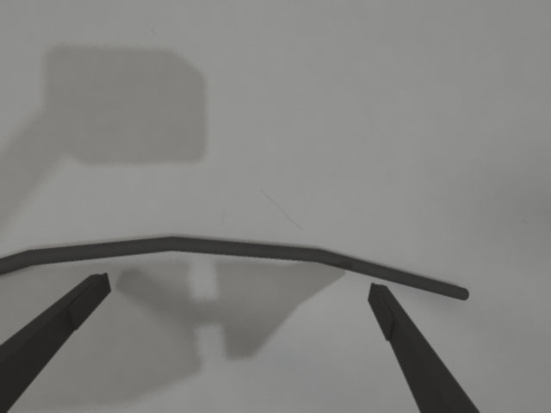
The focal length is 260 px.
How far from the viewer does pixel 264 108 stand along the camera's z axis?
0.109 m

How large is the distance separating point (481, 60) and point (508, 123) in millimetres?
33

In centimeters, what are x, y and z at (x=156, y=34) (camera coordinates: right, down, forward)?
(-4.7, -6.7, 10.3)

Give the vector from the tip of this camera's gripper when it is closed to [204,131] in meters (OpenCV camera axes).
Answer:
(-0.016, -0.057, 0.013)

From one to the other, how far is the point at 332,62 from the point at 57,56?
4.20 inches

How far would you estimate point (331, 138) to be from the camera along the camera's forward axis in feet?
0.371

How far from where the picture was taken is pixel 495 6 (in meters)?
0.131

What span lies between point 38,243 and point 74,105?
5.1cm

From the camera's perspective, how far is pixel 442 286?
0.366ft

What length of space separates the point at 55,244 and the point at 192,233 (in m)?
0.047

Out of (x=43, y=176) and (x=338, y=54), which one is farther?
(x=338, y=54)

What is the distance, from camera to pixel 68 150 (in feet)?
0.315

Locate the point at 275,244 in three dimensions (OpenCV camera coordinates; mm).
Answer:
(0, 15, 106)

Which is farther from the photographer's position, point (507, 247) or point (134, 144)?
point (507, 247)

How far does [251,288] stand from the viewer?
0.341ft

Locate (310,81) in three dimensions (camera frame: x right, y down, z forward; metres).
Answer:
(0.015, -0.053, 0.113)

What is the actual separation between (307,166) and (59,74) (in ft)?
0.324

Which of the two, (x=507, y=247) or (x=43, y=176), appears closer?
(x=43, y=176)

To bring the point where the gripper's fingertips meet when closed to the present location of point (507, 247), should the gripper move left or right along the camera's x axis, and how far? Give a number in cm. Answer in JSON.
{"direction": "right", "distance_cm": 12.1}

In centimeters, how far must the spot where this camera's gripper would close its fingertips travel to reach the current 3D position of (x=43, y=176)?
8.0

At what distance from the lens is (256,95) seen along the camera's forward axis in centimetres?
10.9

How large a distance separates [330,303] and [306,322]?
0.040ft

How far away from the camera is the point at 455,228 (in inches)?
4.74

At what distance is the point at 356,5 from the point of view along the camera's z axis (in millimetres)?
119
